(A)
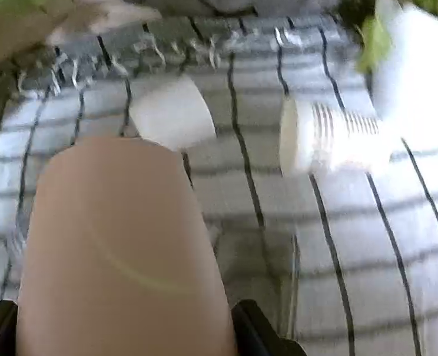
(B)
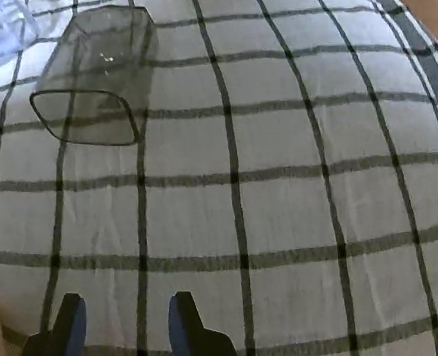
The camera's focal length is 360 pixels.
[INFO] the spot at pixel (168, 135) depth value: 0.24 m
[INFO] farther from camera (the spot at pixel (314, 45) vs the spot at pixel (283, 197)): the spot at pixel (314, 45)
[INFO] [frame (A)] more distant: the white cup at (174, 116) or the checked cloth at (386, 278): the white cup
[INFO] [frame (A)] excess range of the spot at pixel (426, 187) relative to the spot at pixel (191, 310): 0.24 m
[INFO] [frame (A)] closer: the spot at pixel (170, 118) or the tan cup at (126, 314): the tan cup at (126, 314)
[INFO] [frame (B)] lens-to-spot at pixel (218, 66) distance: 0.27 m
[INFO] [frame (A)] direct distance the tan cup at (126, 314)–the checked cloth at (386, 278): 0.27 m
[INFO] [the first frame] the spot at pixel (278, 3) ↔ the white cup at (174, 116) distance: 0.22 m
